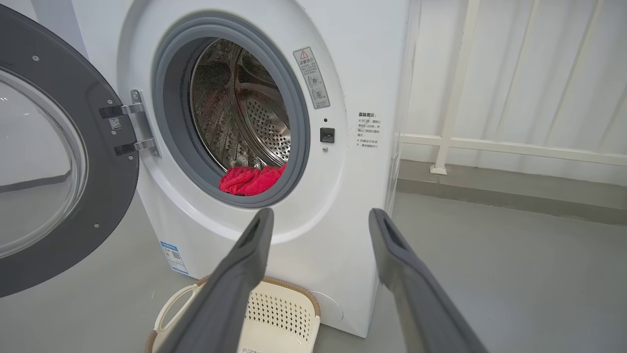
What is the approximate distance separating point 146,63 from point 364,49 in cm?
41.2

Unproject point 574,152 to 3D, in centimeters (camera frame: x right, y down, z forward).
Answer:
(111.9, -18.4, 97.6)

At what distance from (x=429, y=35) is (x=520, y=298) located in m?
1.09

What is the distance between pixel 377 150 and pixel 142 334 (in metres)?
0.71

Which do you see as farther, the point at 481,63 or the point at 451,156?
the point at 451,156

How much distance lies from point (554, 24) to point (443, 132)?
1.865 feet

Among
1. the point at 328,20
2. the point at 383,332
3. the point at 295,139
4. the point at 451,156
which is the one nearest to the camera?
the point at 328,20

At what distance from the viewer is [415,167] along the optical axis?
1.29m

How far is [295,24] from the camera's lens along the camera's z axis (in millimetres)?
317

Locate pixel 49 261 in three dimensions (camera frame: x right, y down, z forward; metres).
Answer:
(-0.490, 0.122, 0.420)

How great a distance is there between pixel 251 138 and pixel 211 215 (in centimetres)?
41.7

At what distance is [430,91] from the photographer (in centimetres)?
115.3

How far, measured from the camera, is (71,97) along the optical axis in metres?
0.39

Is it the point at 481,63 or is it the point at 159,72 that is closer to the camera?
the point at 159,72

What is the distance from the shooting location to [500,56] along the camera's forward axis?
100.5 centimetres

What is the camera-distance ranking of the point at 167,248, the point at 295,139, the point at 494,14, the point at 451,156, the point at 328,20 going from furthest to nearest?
the point at 451,156 > the point at 494,14 > the point at 167,248 > the point at 295,139 > the point at 328,20

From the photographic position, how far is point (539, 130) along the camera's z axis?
105.0 cm

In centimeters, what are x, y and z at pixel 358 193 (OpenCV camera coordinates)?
(7.0, -0.4, 37.7)

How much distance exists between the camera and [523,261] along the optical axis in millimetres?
768

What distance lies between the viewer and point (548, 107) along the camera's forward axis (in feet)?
3.29

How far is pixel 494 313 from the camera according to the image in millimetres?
611

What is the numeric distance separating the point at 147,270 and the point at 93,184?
0.45 metres

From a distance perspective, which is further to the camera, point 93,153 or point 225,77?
point 225,77
